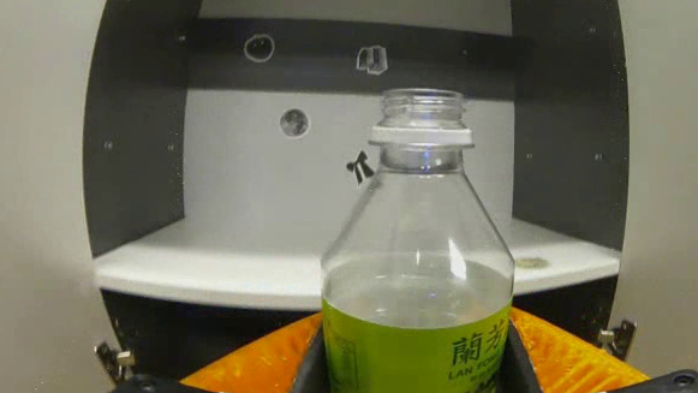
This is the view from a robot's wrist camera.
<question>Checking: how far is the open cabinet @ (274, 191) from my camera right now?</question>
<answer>About 51.6 centimeters</answer>
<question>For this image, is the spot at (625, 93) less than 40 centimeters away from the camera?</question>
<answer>Yes</answer>
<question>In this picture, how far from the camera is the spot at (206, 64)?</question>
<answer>About 46.8 centimeters</answer>
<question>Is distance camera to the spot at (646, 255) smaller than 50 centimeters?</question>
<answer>Yes</answer>
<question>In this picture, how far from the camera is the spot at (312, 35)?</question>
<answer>About 47.3 centimeters</answer>
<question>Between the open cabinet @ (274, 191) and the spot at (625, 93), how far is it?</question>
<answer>About 43.3 centimeters</answer>
